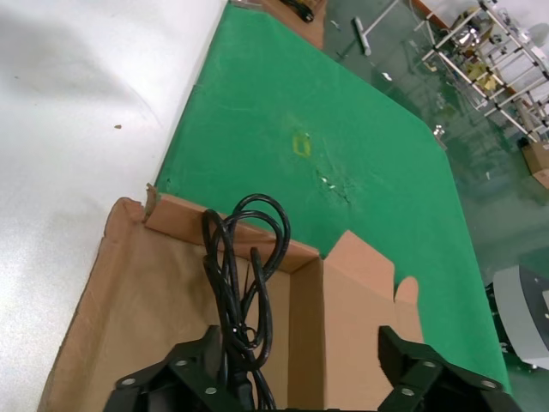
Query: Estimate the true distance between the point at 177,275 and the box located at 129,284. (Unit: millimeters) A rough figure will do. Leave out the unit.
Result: 43
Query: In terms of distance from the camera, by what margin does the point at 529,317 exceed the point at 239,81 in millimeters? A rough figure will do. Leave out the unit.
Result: 1224
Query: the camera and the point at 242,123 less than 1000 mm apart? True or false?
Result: True
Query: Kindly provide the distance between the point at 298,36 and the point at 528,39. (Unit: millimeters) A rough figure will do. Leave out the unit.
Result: 3735
